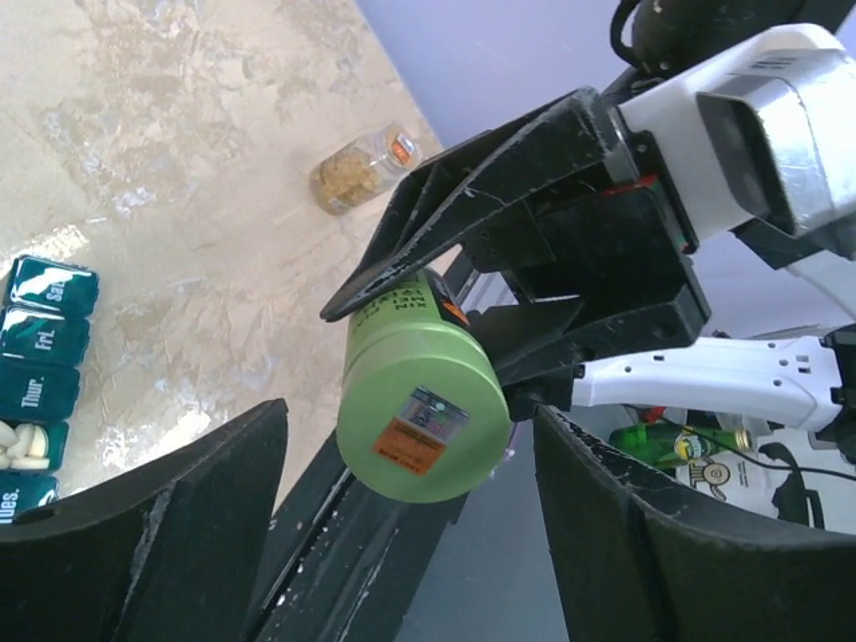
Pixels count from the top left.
Can you tell how far the green plastic bottle at pixel column 423, row 427 is from the camera? I need it in inches.
about 5.8 inches
